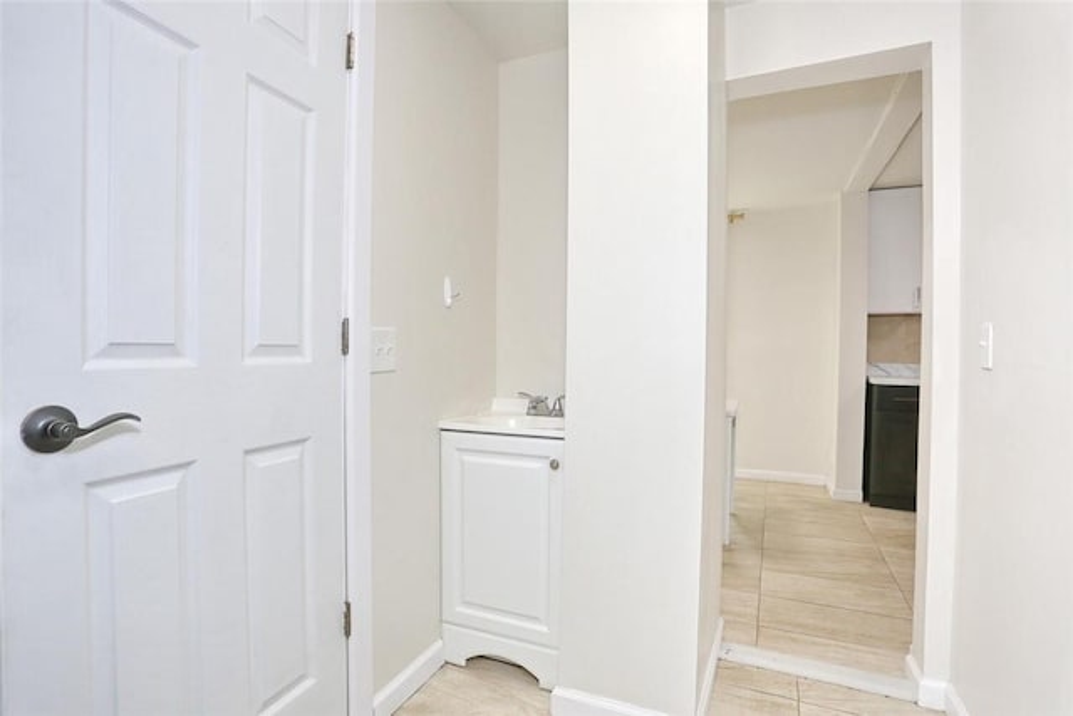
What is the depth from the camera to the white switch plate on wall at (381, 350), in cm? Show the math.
Opposite edges: (383, 327), (383, 373)
Physical span across the line of sight ~ 14.8 cm
Span in pixels = 373 - 327 = 46 px
Focal length ~ 530 px
Depth = focal length * physical span / span in pixels = 530 * 14.8 / 46 = 170.5 cm
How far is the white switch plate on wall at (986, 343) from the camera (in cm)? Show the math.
Opposite edges: (986, 321), (985, 370)
Physical span across the line of sight ~ 14.0 cm
Span in pixels = sqrt((986 - 985)**2 + (370 - 321)**2) = 49 px
Depth = focal length * physical span / span in pixels = 530 * 14.0 / 49 = 151.4 cm
